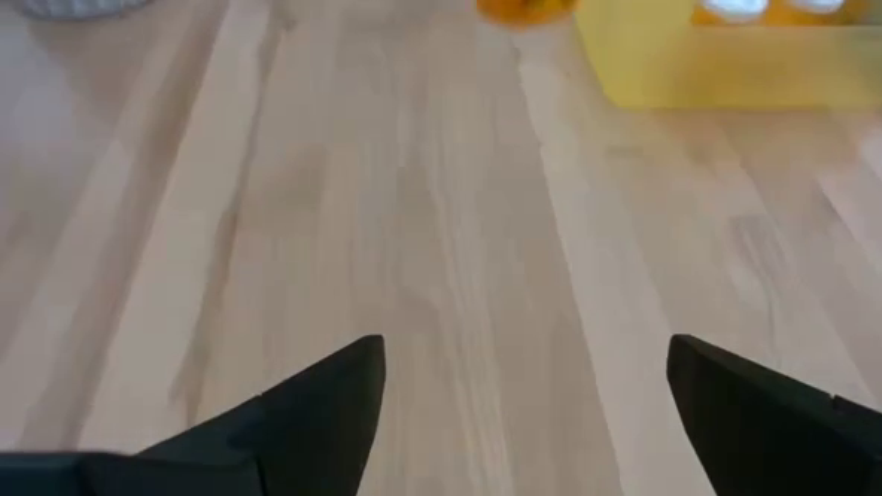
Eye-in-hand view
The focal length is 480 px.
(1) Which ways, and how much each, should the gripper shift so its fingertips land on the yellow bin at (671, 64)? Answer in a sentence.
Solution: Relative to the jaws and in their own frame, the yellow bin is 0.121 m to the right, 0.072 m up and 0.262 m forward.
